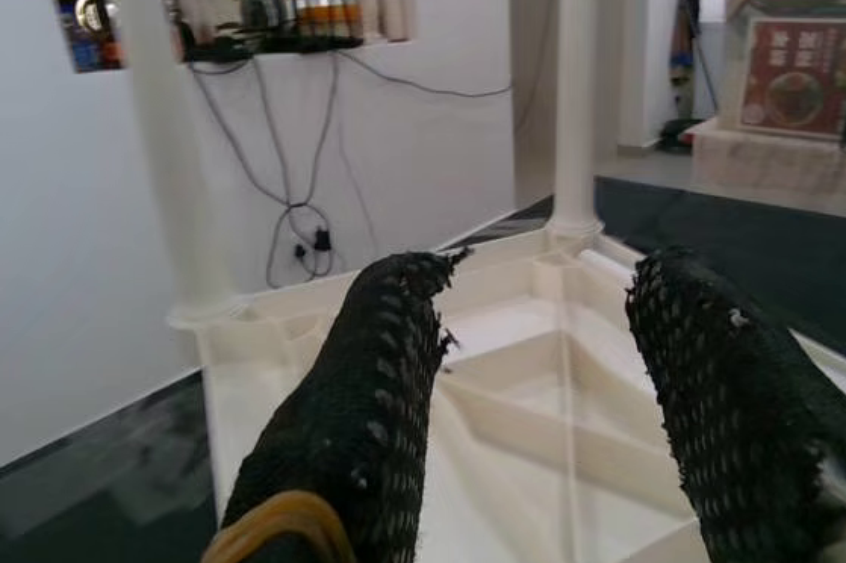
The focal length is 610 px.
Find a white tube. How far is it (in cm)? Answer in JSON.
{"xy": [162, 108], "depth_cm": 37.7}
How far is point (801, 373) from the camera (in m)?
0.066
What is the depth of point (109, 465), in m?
0.330
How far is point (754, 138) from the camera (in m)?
1.008
